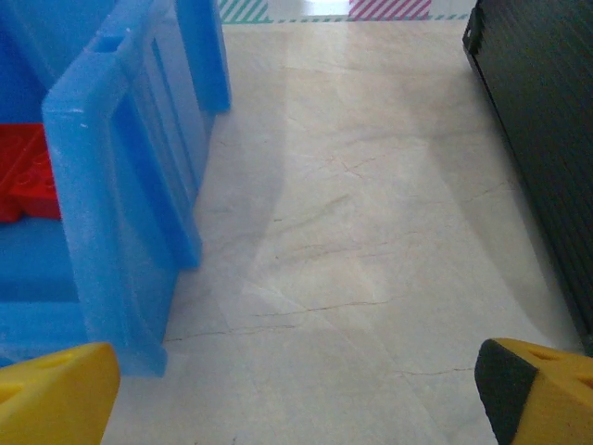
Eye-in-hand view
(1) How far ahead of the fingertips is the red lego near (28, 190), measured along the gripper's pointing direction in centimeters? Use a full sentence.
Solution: The approach-axis offset between the TCP and the red lego near (28, 190) is 11.6 centimetres.
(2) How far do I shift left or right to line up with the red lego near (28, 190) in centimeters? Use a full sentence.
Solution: The side offset from the fingertips to the red lego near (28, 190) works out to 14.6 centimetres left.
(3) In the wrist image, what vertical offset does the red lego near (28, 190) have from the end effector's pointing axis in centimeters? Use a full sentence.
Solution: In gripper coordinates, the vertical delta from the gripper's pointing axis to the red lego near (28, 190) is 0.2 centimetres up.
